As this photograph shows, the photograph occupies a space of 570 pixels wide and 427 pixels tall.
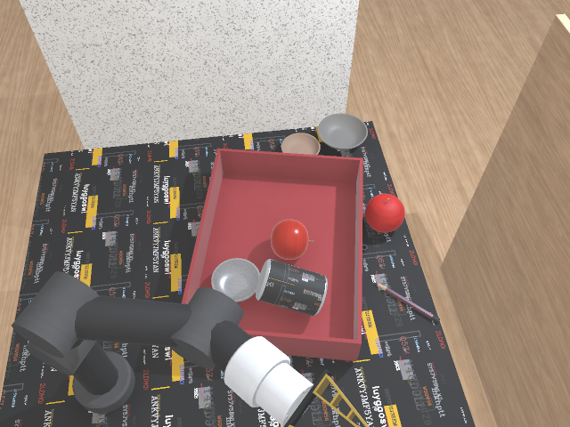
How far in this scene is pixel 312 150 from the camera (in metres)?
1.189

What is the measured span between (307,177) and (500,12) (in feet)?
7.516

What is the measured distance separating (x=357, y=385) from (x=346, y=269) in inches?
8.71

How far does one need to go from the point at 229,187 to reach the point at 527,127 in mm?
712

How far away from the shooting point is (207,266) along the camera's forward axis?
1013 mm

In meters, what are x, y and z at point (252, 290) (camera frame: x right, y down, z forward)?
(-0.059, 0.141, 0.971)

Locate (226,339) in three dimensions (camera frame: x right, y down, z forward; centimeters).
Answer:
(-7.0, 15.1, 63.8)

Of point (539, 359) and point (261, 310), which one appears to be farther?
point (539, 359)

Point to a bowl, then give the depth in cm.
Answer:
(342, 131), 122.7 cm

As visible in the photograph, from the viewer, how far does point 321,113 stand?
1571mm

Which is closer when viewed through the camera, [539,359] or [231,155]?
[231,155]

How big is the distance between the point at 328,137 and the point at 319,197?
0.174m

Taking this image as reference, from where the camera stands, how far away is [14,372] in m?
0.894

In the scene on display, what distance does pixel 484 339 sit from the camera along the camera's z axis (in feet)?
5.275

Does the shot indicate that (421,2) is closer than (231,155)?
No

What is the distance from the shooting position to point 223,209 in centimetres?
109.4

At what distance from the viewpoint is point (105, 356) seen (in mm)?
797

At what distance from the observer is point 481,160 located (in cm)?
222.4
